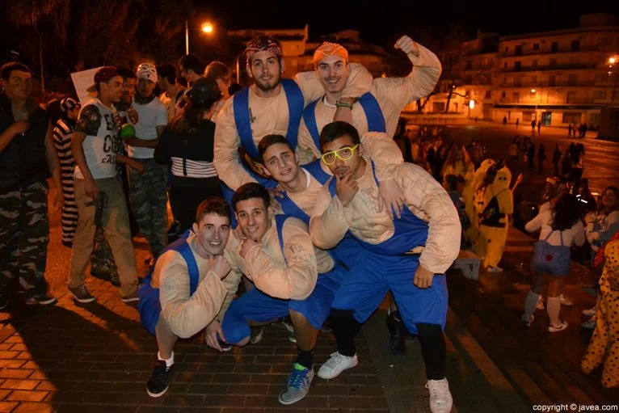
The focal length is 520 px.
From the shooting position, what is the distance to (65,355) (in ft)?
14.2

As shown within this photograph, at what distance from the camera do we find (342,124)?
12.0 feet

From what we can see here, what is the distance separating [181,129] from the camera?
4.95 m

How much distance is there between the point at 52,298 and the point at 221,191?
204 cm

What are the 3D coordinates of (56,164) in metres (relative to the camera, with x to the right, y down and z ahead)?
(-2.55, -0.42, 5.27)

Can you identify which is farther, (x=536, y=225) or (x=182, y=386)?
(x=536, y=225)

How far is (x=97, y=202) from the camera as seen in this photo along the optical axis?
513 centimetres

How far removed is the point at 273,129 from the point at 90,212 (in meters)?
2.08

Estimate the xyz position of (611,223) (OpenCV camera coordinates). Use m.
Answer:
(4.05, 0.23, 7.00)

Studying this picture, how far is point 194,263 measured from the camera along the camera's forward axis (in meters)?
3.81

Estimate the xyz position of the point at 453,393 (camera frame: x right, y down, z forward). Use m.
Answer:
(1.09, 1.41, 3.93)

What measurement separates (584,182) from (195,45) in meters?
30.9

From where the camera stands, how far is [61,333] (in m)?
4.70

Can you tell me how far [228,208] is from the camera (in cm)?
385

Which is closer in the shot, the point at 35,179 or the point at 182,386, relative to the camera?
the point at 182,386

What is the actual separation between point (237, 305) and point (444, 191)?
6.24ft

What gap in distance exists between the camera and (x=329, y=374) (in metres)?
3.99

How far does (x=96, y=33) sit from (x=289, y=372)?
81.4 feet

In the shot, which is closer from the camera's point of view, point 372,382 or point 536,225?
point 372,382

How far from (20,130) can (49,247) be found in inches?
109

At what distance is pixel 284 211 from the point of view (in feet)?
13.6

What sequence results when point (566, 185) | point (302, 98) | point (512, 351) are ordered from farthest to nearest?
1. point (566, 185)
2. point (512, 351)
3. point (302, 98)

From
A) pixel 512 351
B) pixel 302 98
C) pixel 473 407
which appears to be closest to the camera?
pixel 473 407
